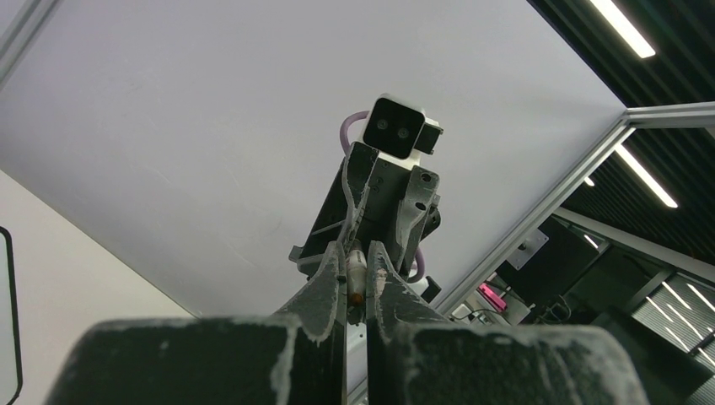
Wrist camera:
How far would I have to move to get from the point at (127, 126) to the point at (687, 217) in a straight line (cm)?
437.4 cm
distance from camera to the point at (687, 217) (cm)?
335.1 cm
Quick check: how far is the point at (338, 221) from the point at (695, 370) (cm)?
350.6 cm
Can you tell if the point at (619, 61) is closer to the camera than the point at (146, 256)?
nope
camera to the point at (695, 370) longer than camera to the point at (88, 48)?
yep
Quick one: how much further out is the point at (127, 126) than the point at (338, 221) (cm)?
49.8 cm
